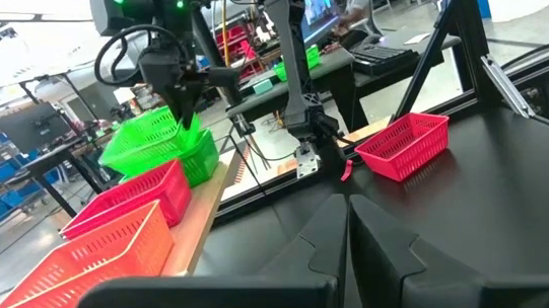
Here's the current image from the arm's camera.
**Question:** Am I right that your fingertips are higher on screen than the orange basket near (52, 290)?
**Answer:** Yes.

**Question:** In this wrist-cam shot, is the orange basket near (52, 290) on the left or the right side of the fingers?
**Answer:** The orange basket near (52, 290) is positioned to the gripper's left.

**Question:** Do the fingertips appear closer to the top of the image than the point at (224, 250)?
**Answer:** Yes.

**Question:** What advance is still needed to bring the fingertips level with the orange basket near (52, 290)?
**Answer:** Depth-wise, along the approach, the orange basket near (52, 290) lies in front of the fingers by 0.154 m.

